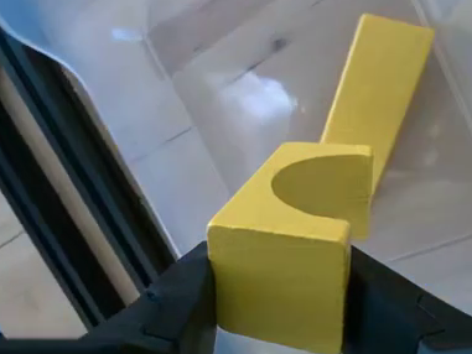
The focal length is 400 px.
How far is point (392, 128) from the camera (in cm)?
16.5
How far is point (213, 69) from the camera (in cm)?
20.3
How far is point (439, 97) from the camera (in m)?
0.173
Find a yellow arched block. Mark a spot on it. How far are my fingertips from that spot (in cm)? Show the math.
Where the fingertips would meet: pixel (276, 263), depth: about 11.0 cm
Yellow arched block: pixel (279, 230), depth: about 8.3 cm
Forward = object depth - fingertip depth = 8.3 - 11.0 = -2.7 cm
Right of the fingertips: about -0.2 cm
Down from the fingertips: about -1.1 cm
Distance = sqrt(forward^2 + right^2 + down^2) = sqrt((-2.7)^2 + (-0.2)^2 + (-1.1)^2) = 2.9 cm
